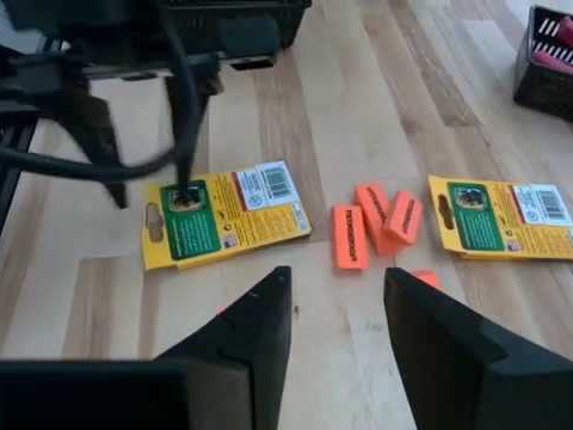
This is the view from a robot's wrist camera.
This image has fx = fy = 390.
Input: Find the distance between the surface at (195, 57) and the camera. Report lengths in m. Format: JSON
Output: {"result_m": 0.222}
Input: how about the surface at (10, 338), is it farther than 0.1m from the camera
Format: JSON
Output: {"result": true}
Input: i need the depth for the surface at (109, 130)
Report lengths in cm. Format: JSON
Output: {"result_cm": 24.8}
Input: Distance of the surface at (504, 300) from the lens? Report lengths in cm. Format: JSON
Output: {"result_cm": 27.0}
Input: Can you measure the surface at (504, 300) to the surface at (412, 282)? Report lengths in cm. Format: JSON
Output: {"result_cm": 22.2}
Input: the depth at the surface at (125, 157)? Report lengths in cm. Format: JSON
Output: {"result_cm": 31.8}
